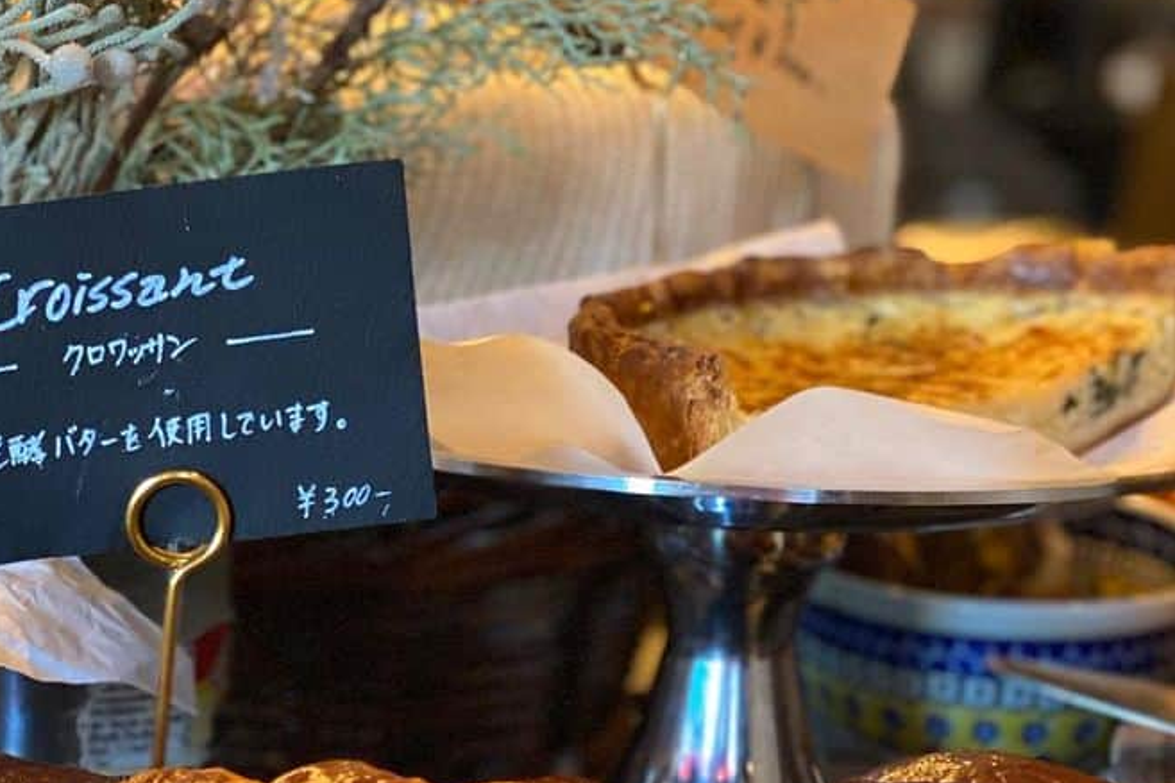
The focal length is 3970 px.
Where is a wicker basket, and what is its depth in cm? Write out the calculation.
Position in the image: (433, 642)
Edge pixels: (231, 681), (641, 608)
Apparent size = √((641 − 231)² + (681 − 608)²) = 416 px
Actual size ≈ 10.0 cm
Depth = focal length × actual size / apparent size = 3970 × 10.0 / 416 = 95.4 cm
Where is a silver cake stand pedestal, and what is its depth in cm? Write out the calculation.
Position in the image: (755, 623)
Edge pixels: (625, 767), (1152, 487)
Apparent size = √((1152 − 625)² + (767 − 487)²) = 597 px
Actual size ≈ 13.3 cm
Depth = focal length × actual size / apparent size = 3970 × 13.3 / 597 = 88.4 cm
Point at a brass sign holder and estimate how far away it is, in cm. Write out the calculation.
Position in the image: (176, 572)
Edge pixels: (158, 764), (185, 471)
Apparent size = √((185 − 158)² + (764 − 471)²) = 294 px
Actual size ≈ 5.5 cm
Depth = focal length × actual size / apparent size = 3970 × 5.5 / 294 = 74.3 cm
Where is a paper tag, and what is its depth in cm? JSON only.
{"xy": [156, 365], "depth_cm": 73.5}
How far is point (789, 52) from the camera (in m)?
1.020
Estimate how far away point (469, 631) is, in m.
0.957
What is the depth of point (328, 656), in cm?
94.3
